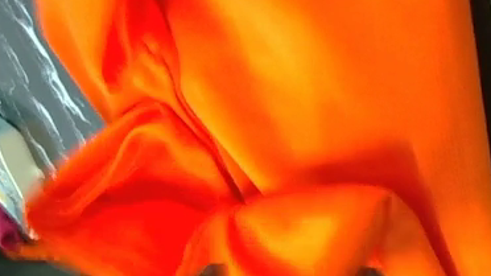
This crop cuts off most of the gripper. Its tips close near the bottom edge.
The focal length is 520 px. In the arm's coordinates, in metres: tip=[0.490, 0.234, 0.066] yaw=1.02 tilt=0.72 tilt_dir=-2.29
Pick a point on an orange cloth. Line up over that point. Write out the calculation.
Orange cloth: at (267, 40)
Spot straight below the gripper: (327, 241)
Offset right in the image ≈ -0.039 m
Offset up in the image ≈ 0.045 m
Image right, in the arm's axes = (cos(yaw), sin(yaw)) = (cos(1.02), sin(1.02)) = (0.523, 0.852)
Image up, in the arm's axes = (-sin(yaw), cos(yaw)) = (-0.852, 0.523)
Move = offset right · image right + offset up · image up = -0.039 · (0.523, 0.852) + 0.045 · (-0.852, 0.523) = (-0.059, -0.010) m
Goal = tip + move = (0.490, 0.234) + (-0.059, -0.010) = (0.431, 0.224) m
Distance to move = √((-0.059)² + (-0.010)²) = 0.060 m
Lined up before the move (within 0.02 m)? 0.060 ≥ 0.02, so no
